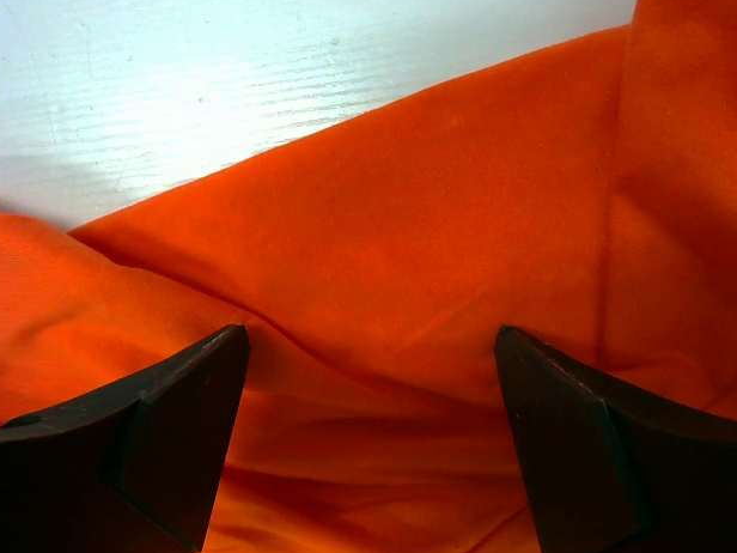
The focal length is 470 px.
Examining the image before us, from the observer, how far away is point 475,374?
14.5 cm

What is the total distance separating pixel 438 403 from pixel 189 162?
0.11 m

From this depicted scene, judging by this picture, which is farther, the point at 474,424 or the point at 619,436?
the point at 474,424

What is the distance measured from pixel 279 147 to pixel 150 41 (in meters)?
0.06

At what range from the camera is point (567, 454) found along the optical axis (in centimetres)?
9.2

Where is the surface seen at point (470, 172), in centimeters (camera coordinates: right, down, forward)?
(3.1, -3.1, 14.2)

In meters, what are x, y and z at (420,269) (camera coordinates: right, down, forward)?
(0.016, -0.002, 0.148)

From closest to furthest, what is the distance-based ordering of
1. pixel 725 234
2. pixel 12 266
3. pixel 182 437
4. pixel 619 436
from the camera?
pixel 619 436 < pixel 182 437 < pixel 725 234 < pixel 12 266

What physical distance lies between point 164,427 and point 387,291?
0.08m

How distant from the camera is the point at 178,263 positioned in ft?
0.51

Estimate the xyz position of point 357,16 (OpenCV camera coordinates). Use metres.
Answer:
(-0.004, -0.082, 0.146)

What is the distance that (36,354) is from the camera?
0.510ft

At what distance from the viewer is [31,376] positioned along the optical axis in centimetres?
16.0

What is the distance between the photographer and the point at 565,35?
139 millimetres

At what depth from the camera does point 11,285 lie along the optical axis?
0.15m

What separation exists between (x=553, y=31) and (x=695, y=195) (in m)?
0.06

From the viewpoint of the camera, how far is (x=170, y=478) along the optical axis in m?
0.10

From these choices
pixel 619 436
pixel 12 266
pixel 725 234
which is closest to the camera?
pixel 619 436

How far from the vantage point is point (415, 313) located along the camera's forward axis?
14.9cm

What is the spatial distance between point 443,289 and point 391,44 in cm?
7.8

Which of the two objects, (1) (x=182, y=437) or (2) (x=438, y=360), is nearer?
(1) (x=182, y=437)

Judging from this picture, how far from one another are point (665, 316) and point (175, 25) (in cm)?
17.8
